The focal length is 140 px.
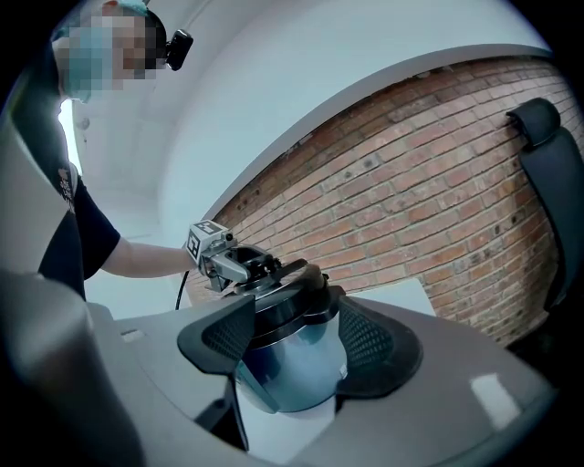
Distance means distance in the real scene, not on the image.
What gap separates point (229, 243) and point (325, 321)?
0.836 ft

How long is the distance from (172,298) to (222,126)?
276.8 centimetres

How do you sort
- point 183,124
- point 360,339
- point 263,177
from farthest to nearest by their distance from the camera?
point 183,124 > point 263,177 > point 360,339

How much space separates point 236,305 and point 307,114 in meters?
0.560

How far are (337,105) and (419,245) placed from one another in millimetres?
575

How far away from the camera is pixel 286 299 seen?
0.164 meters

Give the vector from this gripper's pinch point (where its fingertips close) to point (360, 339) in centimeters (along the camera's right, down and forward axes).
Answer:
(4.7, 1.3, -4.2)

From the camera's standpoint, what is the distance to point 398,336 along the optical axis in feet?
0.140

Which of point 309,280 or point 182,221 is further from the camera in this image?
point 182,221

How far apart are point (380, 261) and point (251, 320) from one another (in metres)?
0.517

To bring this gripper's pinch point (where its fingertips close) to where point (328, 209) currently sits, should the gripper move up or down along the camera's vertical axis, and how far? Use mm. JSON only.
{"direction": "up", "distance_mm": 137}

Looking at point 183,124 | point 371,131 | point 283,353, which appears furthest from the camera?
point 183,124

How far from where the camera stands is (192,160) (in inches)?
35.28

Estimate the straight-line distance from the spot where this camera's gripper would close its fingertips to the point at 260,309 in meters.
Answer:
0.075

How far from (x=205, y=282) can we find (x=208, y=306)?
1.678 metres

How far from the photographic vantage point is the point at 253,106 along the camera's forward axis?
0.512 metres

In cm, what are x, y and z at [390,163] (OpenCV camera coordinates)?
(33.7, -23.4, 40.1)

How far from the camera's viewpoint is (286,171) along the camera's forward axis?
626 millimetres

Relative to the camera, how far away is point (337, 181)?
51.1 cm

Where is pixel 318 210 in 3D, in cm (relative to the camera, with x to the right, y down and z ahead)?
(10.3, -8.3, 56.7)

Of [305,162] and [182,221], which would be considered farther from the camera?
[182,221]

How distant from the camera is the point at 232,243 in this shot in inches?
12.08

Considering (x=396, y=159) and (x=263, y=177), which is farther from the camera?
(x=263, y=177)

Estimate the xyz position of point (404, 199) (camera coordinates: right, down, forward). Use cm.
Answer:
(37.8, -10.5, 39.3)

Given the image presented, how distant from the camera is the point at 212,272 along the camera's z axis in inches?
10.33

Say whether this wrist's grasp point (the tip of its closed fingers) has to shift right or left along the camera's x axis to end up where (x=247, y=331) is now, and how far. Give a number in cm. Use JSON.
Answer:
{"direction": "left", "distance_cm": 2.4}

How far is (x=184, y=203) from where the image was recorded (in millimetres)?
1056
